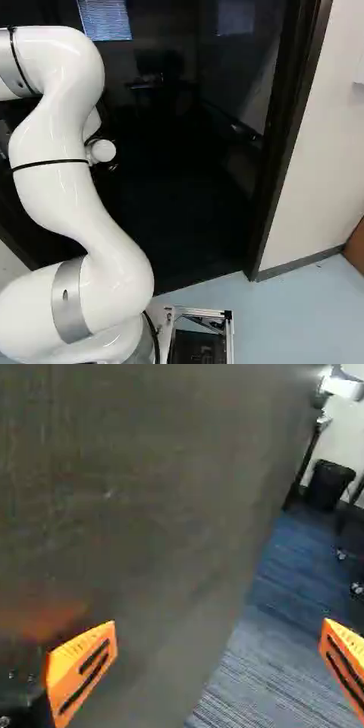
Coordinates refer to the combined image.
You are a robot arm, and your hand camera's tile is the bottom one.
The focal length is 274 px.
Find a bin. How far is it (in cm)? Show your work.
Position in the image: (328, 485)
Opposite edges: (310, 479), (343, 494)
Size in the image = √((343 − 310)² + (494 − 479)²) = 36 px
Physical size ≈ 33.2 cm
Distance = focal length × physical size ÷ size in the image = 274 × 33.2 ÷ 36 = 252.7 cm
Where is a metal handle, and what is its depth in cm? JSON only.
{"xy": [342, 388], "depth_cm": 38.8}
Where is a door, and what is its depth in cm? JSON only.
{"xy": [66, 430], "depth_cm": 10.6}
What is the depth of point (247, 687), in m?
1.09
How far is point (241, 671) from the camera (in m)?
1.14
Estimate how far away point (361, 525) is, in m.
2.56
